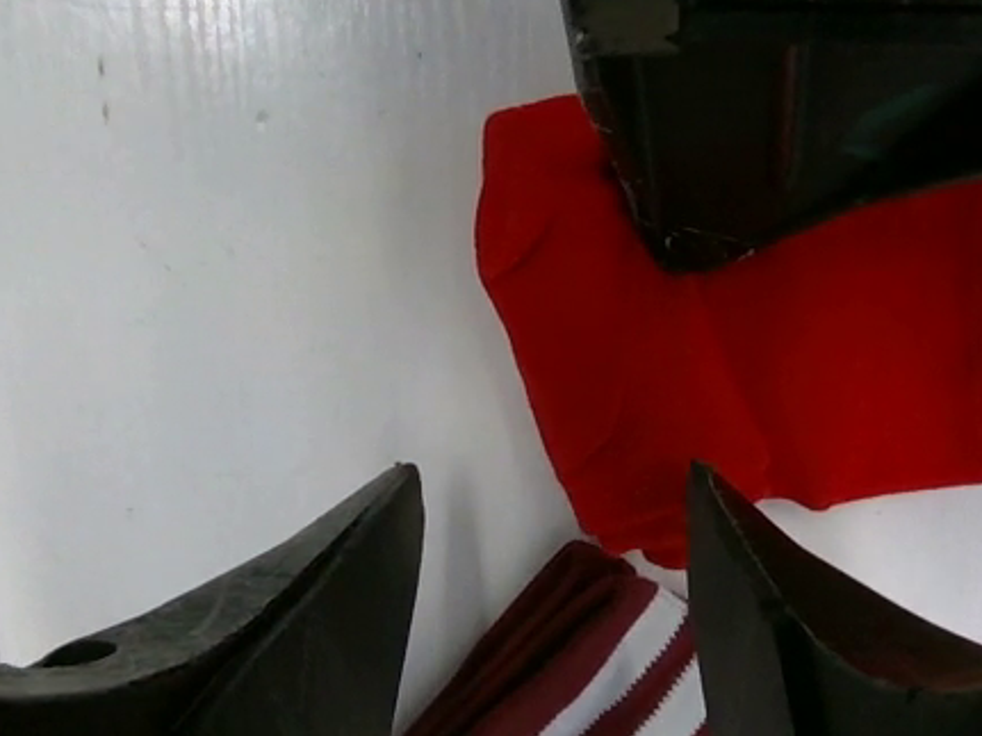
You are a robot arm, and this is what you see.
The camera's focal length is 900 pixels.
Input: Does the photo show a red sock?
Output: Yes
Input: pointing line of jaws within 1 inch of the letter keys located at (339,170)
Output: This photo doesn't show any letter keys.
